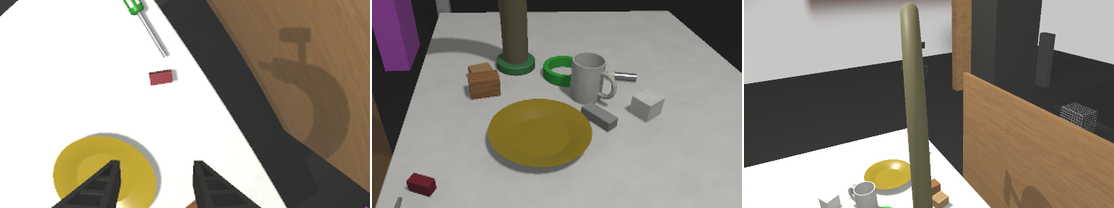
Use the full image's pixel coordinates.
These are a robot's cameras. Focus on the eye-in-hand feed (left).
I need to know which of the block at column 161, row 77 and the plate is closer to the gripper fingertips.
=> The nearer one: the block.
